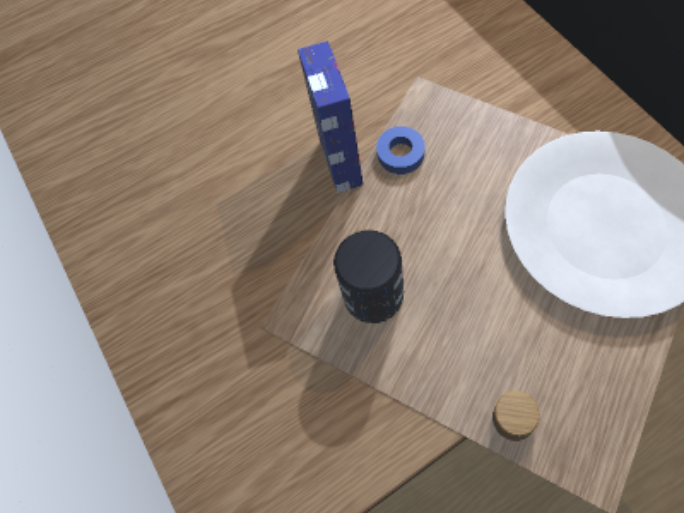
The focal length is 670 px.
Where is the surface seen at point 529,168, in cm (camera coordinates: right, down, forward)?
(24.3, -11.4, 84.8)

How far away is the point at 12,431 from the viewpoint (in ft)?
1.630

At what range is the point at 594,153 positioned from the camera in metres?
0.855

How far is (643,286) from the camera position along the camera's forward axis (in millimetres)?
783

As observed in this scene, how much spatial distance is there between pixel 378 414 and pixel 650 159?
0.472 meters

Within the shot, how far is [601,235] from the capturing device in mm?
820

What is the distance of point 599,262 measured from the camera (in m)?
0.806

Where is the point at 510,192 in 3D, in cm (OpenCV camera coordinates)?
(21.4, -8.2, 83.4)

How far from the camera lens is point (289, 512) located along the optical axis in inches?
29.27

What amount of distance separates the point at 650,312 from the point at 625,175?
0.192 metres

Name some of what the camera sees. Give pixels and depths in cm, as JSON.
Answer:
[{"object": "cylinder", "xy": [515, 416], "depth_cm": 72.0}, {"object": "box", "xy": [332, 115], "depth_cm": 73.0}, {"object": "plate", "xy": [613, 224], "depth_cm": 82.3}]

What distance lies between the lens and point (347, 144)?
790 mm

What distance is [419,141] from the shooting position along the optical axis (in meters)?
0.884

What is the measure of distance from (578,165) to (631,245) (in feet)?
0.409
